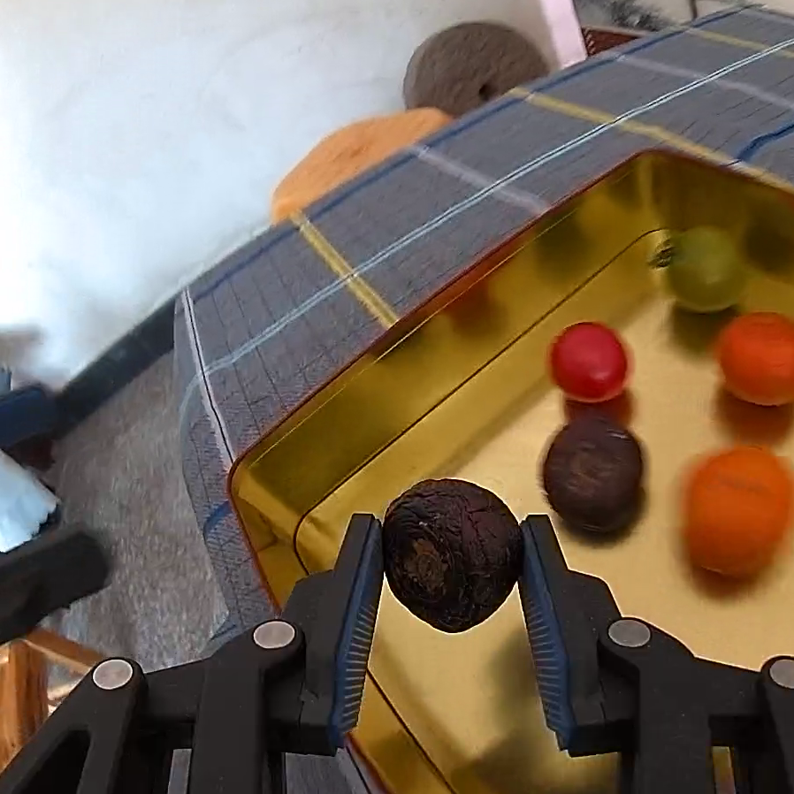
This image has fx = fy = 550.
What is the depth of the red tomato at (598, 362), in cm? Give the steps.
Actual span: about 2.9 cm
Opposite edges: (549, 362), (629, 362)
Apparent span = 629 - 549 = 80 px
Depth = focal length * actual span / apparent span = 550 * 2.9 / 80 = 19.9 cm
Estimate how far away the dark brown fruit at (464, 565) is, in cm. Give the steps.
Actual span: about 3.2 cm
Opposite edges: (397, 498), (501, 602)
Apparent span = sqrt((501 - 397)^2 + (602 - 498)^2) = 147 px
Depth = focal length * actual span / apparent span = 550 * 3.2 / 147 = 12.0 cm
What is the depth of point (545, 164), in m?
0.328
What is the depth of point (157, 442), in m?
1.344
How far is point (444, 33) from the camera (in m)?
1.300
